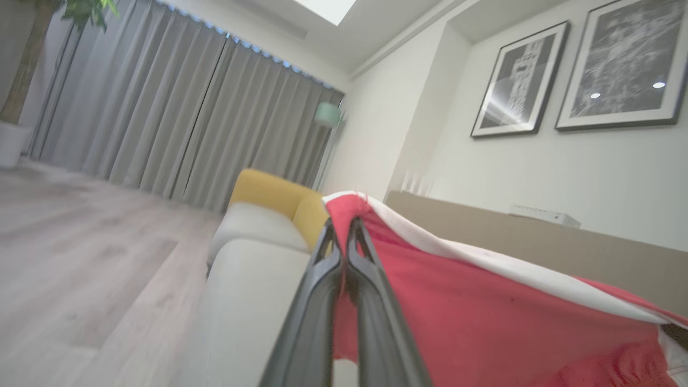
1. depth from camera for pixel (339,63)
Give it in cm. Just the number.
340.3
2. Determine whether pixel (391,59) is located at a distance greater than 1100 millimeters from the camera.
yep
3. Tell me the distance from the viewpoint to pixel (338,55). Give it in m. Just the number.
3.246
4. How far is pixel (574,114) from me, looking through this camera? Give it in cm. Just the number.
111.6
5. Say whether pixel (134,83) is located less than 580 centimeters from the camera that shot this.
yep
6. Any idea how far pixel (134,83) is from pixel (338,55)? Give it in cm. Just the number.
230.4
